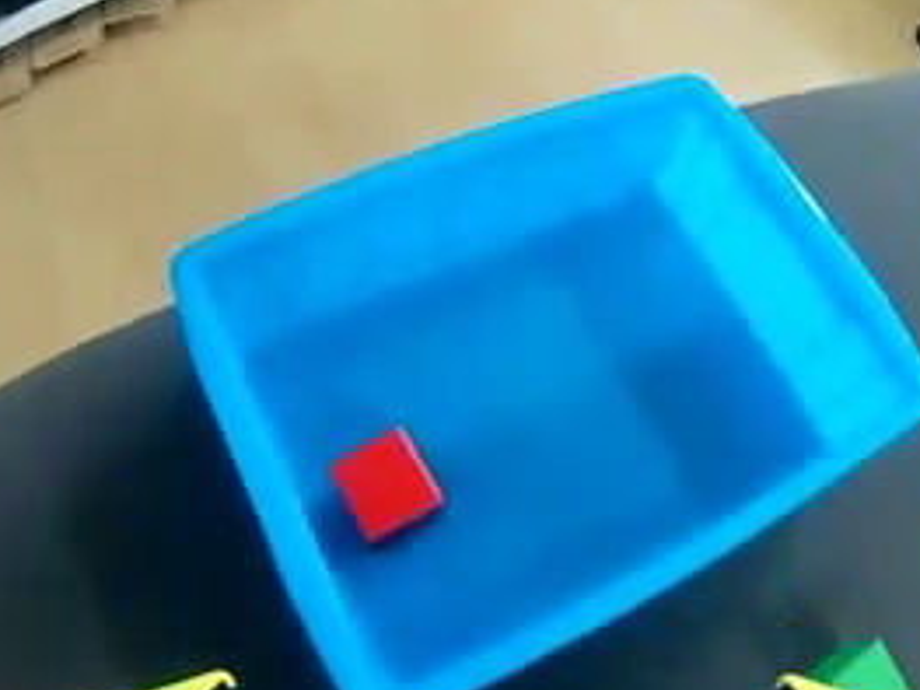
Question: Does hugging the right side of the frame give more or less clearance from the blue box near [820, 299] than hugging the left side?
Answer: less

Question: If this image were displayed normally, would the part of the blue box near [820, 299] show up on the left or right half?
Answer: right

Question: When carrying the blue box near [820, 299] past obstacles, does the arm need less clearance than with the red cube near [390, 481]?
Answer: no

